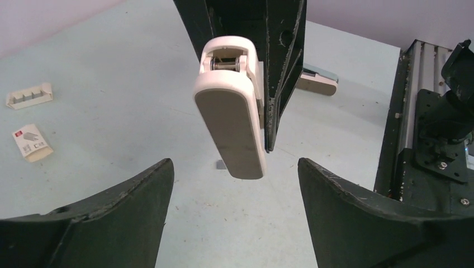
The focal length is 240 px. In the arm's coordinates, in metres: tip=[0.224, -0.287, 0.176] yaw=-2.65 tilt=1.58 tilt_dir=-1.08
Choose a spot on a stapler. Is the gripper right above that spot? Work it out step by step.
Stapler: pixel (232, 118)
Where the gripper would land: (235, 163)
Error right in the image ≈ -0.003 m
Error up in the image ≈ 0.001 m
Image right, in the arm's axes = (cos(yaw), sin(yaw)) = (cos(-2.65), sin(-2.65)) = (-0.882, -0.472)
Image up, in the arm's axes = (-sin(yaw), cos(yaw)) = (0.472, -0.882)
Move = error right · image right + error up · image up = -0.003 · (-0.882, -0.472) + 0.001 · (0.472, -0.882) = (0.003, 0.001) m
New position = tip + move = (0.224, -0.287) + (0.003, 0.001) = (0.227, -0.286) m
Distance to move = √(0.003² + 0.001²) = 0.003 m
Lined up (within 0.02 m)? 0.003 < 0.02, so yes
